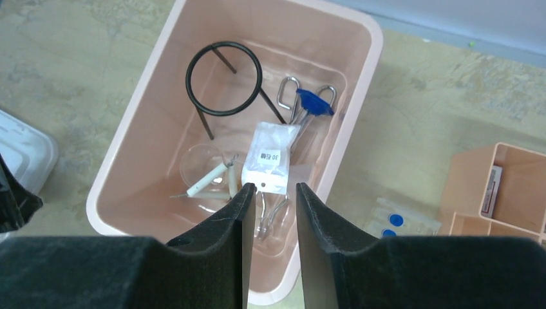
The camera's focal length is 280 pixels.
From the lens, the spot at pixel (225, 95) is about 41.9 cm away.
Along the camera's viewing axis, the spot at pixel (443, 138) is 38.7 cm out.
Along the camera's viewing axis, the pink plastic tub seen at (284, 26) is 31.8 cm out.
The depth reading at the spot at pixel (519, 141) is 37.8 cm.
